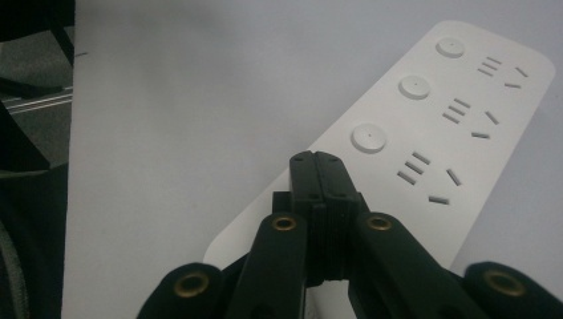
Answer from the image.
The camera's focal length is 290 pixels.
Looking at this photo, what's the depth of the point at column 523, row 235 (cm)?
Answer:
13.9 centimeters
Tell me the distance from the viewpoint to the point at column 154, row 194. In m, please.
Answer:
0.147 meters
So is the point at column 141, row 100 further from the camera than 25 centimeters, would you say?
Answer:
no
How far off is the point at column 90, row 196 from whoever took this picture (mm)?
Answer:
146 millimeters
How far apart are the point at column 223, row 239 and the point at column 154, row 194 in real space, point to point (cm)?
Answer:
6.4 centimeters
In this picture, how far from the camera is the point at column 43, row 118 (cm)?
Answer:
108.5 centimeters
